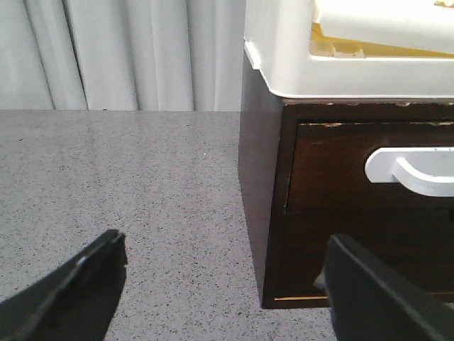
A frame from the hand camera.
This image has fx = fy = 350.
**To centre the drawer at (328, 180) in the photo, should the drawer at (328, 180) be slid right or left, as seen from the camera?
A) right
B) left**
B

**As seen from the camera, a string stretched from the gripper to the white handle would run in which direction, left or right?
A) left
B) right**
B

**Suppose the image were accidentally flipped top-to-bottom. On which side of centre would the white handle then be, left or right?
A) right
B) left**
A

